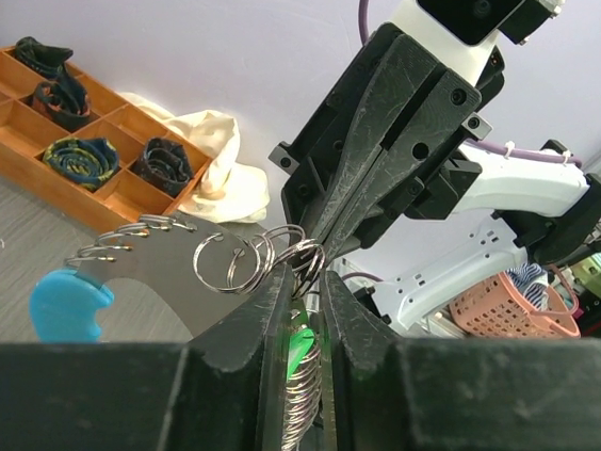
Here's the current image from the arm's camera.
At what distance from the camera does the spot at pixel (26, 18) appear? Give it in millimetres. 727 millimetres or so.
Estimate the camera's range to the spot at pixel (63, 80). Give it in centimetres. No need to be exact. Looks like 63 centimetres.
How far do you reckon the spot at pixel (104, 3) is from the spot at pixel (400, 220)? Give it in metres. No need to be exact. My estimate is 0.66 metres.
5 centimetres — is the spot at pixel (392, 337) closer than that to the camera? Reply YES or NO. NO.
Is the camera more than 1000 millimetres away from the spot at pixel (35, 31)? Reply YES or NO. NO.
